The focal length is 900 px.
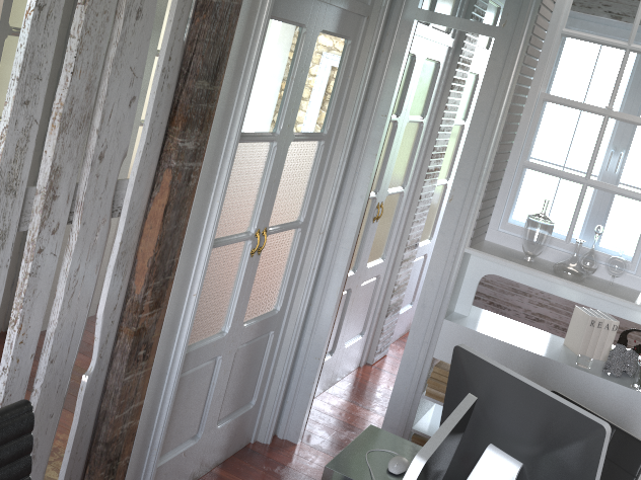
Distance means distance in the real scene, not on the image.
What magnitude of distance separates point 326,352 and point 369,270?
2.73ft

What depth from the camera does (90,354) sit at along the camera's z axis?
4.85 meters

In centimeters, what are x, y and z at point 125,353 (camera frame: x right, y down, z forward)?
(-63, 37, 290)

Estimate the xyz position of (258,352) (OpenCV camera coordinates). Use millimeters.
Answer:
(-285, 511, 4127)

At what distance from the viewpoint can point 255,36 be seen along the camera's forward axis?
116 inches

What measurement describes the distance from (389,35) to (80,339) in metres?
2.14

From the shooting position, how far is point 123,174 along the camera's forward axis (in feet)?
17.0

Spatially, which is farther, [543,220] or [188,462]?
[543,220]

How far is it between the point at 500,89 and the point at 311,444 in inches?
77.5

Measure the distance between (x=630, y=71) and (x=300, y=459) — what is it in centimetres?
236

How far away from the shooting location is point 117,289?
9.12 ft

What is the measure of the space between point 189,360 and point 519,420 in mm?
1440

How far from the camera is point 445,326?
417 centimetres

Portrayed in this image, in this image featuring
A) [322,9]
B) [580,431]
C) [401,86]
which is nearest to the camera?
[580,431]

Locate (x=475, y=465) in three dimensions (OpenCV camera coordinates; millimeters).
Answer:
(422, 616, 2555)

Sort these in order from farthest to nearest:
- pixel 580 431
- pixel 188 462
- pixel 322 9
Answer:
1. pixel 188 462
2. pixel 322 9
3. pixel 580 431

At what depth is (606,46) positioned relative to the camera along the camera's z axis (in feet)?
13.5

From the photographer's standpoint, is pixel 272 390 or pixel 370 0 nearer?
pixel 370 0

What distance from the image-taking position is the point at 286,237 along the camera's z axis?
3993mm

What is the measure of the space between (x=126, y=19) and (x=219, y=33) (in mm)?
446

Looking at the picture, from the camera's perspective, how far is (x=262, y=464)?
13.8ft

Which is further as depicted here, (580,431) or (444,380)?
(444,380)

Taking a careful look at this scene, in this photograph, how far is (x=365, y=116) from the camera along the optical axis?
418 cm
